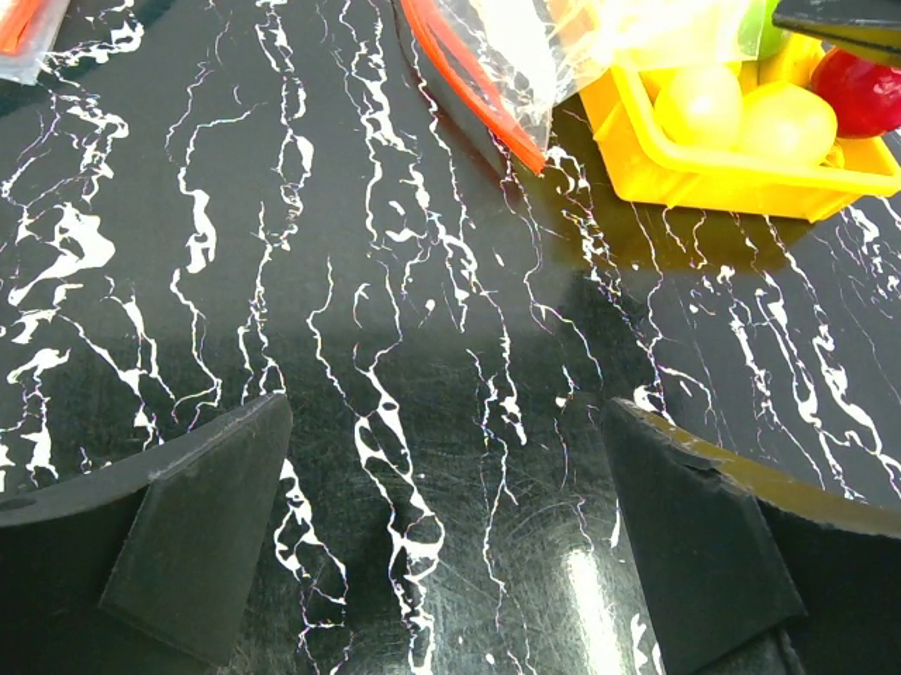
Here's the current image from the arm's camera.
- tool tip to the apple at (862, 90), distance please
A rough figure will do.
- About 17 inches.
